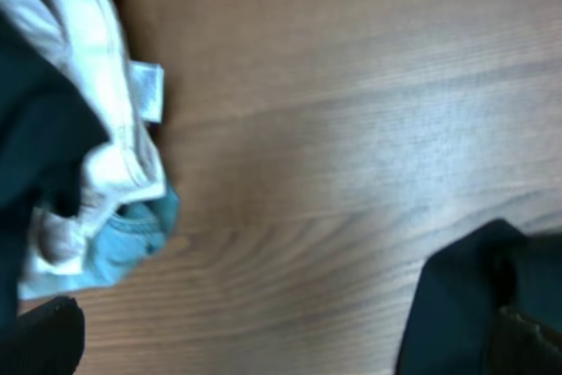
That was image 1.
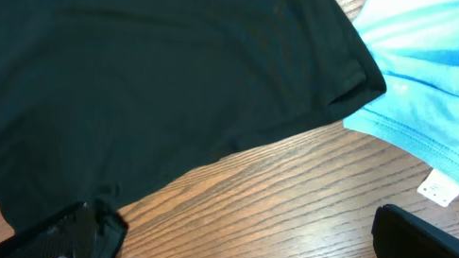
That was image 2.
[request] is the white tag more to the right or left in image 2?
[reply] right
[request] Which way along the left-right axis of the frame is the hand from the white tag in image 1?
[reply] right
